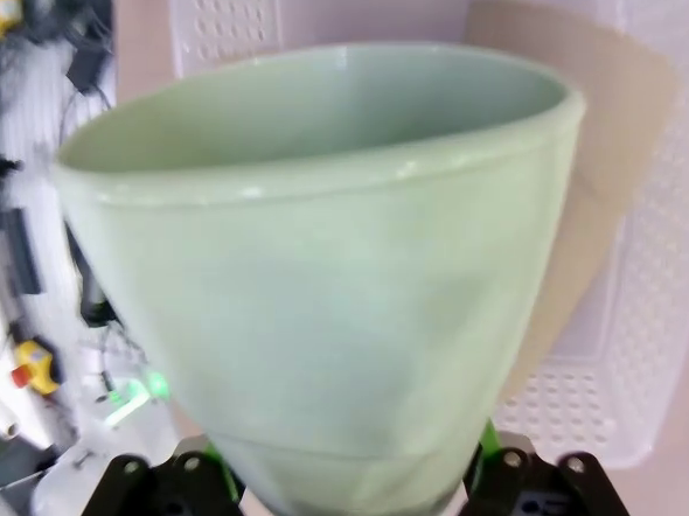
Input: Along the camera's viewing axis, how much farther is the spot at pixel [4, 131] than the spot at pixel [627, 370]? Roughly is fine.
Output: 32 centimetres.
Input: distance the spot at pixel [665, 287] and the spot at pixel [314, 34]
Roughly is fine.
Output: 23 centimetres.
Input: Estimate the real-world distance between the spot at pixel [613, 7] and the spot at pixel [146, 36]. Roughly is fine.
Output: 28 centimetres.
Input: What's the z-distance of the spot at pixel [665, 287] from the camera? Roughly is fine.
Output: 17 centimetres.
